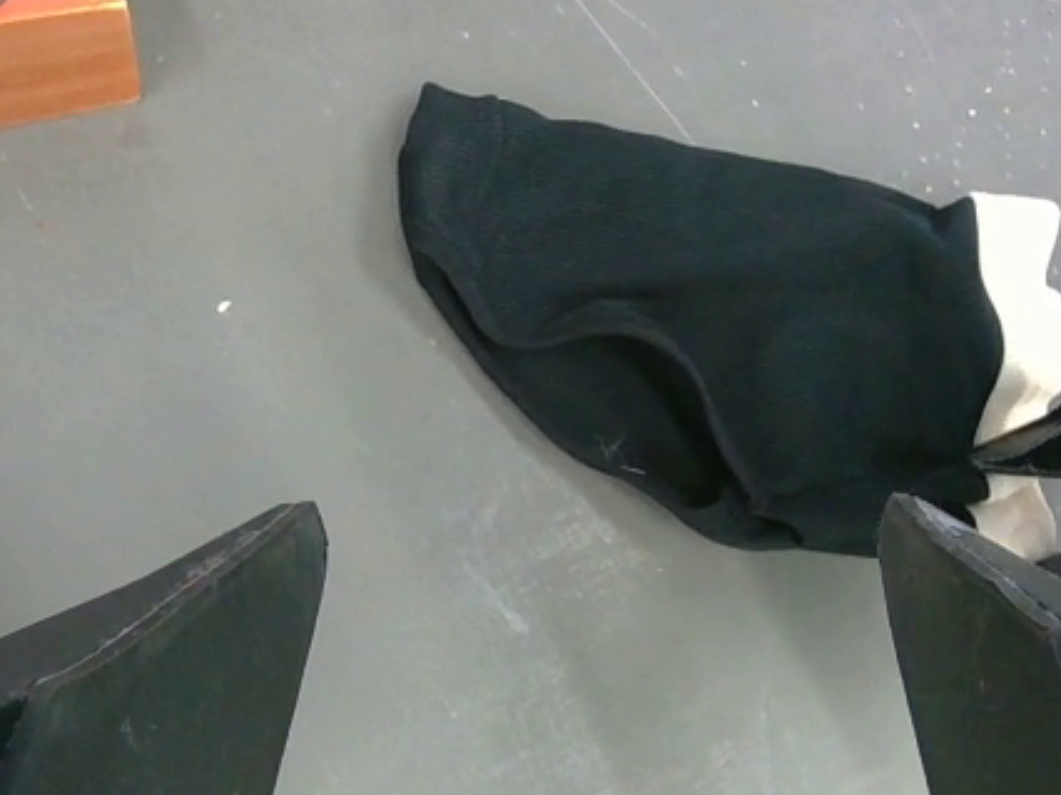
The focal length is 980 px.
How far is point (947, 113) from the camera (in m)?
0.39
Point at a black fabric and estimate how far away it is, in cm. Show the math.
Location: (763, 342)
Endpoints: (420, 280), (985, 402)
Apparent size = sqrt((985 - 420)^2 + (402 - 280)^2) = 578 px
Real size: about 19.7 cm
Distance = focal length * real size / apparent size = 980 * 19.7 / 578 = 33.4 cm
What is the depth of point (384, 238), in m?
0.30
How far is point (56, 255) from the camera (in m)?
0.26
